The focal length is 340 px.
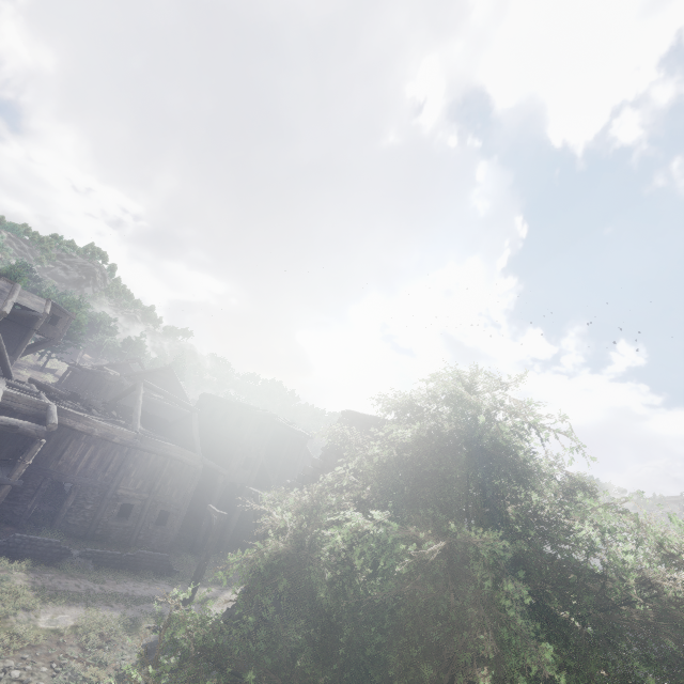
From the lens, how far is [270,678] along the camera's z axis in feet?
15.4

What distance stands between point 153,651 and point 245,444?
15.1 metres

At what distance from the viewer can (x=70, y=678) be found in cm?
983

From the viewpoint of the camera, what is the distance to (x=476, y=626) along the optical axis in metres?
3.43

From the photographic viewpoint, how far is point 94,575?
15.4m

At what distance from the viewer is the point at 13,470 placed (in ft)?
50.0

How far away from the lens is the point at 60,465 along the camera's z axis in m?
18.1

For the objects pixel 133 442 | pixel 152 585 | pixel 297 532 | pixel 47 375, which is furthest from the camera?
pixel 47 375

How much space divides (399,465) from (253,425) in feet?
73.9

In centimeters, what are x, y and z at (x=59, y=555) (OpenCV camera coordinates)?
(-1271, 959, 1538)

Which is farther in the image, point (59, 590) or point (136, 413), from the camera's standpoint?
point (136, 413)

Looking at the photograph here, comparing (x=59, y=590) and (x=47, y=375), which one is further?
(x=47, y=375)

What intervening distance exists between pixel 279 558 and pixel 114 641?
11975mm

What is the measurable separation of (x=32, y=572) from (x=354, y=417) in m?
14.2

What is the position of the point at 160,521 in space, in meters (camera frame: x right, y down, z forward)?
(-12.32, 12.18, 23.27)

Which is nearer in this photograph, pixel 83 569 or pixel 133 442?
pixel 83 569

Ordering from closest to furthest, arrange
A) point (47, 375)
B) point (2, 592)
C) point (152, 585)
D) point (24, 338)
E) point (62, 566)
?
point (2, 592), point (62, 566), point (152, 585), point (24, 338), point (47, 375)

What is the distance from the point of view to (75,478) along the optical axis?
731 inches

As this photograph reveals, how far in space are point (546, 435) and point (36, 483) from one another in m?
23.1

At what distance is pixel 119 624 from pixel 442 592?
15.4 metres

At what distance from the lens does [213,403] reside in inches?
1248

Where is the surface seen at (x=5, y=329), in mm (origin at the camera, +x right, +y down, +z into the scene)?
(-29177, -1067, 29688)

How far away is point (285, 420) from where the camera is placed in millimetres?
32750
